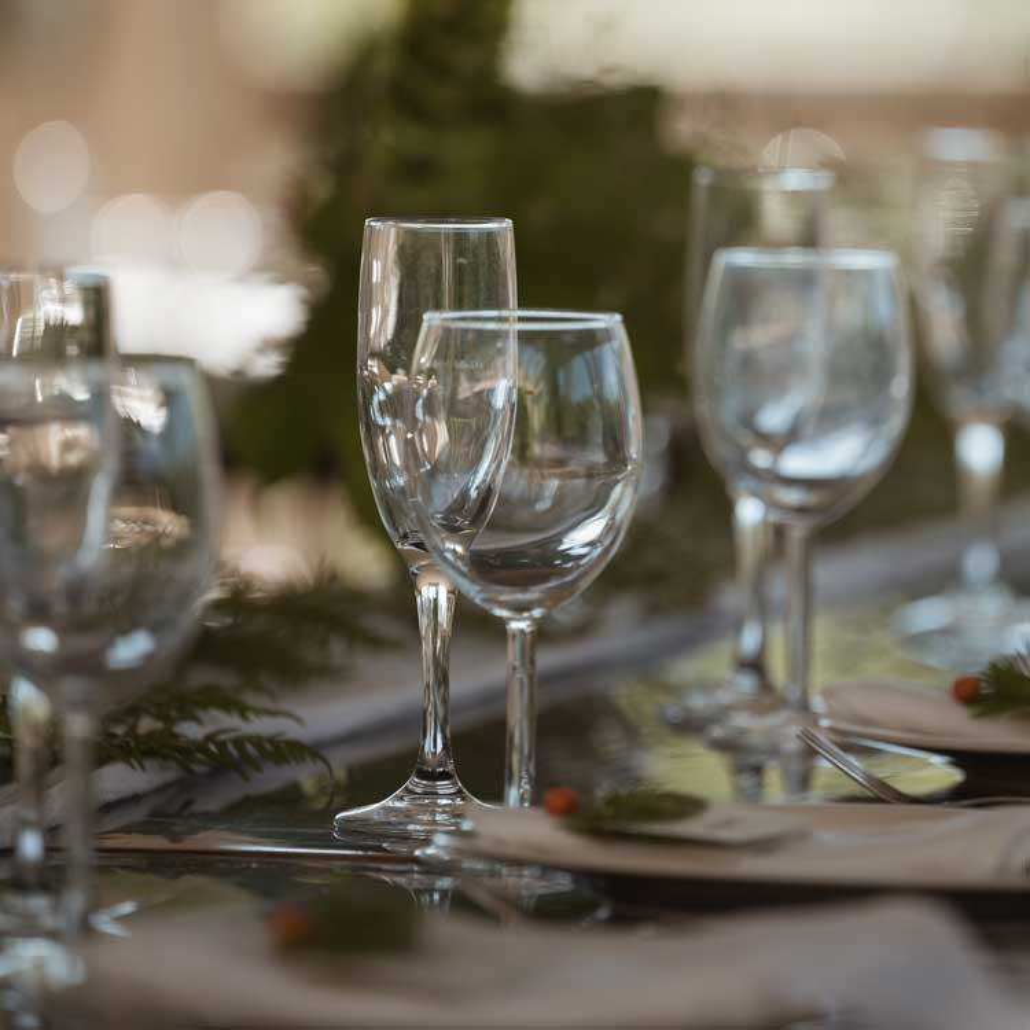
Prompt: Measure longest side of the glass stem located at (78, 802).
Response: Roughly 7.2 cm.

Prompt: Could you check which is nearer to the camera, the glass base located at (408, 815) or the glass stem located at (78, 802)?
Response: The glass stem is nearer.

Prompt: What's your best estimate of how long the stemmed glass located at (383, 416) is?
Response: 20.7 cm.

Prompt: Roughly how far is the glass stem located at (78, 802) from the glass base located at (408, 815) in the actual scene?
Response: 20.5 cm

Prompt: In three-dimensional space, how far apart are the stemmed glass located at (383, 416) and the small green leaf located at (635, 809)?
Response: roughly 16.9 cm

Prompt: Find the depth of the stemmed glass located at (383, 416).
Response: 96.0 cm or so.

